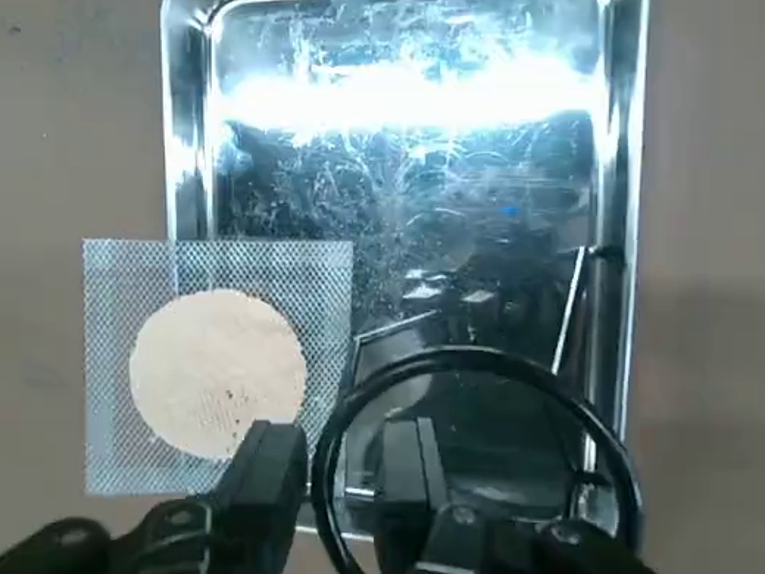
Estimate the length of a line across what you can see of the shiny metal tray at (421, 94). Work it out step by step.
Actual span ≈ 20.3 cm
Edges: (167, 152), (639, 174)
Apparent span = √((639 - 167)² + (174 - 152)²) = 473 px
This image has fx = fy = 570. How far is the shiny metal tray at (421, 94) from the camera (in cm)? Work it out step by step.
Depth = focal length × actual span / apparent span = 570 × 20.3 / 473 = 24.5 cm
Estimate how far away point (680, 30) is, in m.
0.224
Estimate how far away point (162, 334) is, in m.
0.266
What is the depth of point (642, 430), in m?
0.246
